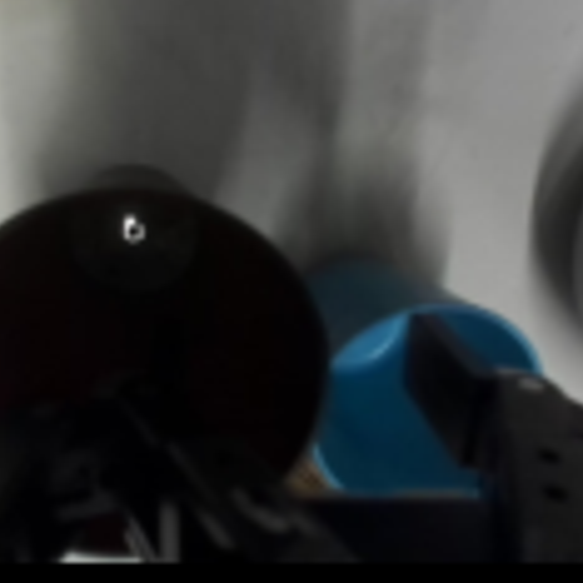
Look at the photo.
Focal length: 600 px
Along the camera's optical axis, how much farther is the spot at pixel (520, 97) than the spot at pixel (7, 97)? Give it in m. 0.045 m
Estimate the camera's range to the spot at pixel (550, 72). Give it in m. 0.266 m
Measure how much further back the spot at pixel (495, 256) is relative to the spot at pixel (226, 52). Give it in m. 0.056 m
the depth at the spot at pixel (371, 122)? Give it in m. 0.257 m
